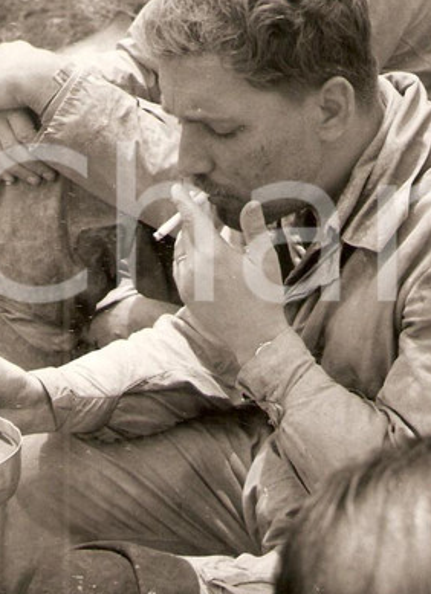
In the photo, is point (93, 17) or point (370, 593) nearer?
point (370, 593)

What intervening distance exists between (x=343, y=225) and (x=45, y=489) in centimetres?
76

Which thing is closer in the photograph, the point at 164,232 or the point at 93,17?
the point at 164,232

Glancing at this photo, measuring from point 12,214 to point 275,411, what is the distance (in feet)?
3.53

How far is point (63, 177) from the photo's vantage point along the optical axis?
10.1ft

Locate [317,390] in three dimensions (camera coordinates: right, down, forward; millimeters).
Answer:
(161, 148, 2219)

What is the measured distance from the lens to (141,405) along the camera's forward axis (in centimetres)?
267

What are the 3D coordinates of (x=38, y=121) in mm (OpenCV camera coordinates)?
(-390, -389, 3088)

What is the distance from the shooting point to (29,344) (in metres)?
3.28

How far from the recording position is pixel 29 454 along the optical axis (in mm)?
2664

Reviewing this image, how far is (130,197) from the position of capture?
3.06 metres

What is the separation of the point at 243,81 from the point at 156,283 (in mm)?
887

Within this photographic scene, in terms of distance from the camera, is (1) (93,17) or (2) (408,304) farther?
(1) (93,17)

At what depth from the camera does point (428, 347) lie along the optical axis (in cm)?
220

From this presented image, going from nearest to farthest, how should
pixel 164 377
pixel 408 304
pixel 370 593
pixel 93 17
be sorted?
pixel 370 593 < pixel 408 304 < pixel 164 377 < pixel 93 17

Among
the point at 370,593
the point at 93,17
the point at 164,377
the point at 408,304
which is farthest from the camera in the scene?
the point at 93,17

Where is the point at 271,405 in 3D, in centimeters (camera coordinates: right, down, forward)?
(9, 17, 225)

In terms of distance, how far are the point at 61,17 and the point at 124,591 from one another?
2.97 meters

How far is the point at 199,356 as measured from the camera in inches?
106

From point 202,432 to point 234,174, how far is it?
54 centimetres

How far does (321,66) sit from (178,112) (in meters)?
0.27

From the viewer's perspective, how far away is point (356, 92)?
2.37 metres

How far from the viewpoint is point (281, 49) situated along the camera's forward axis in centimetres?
233
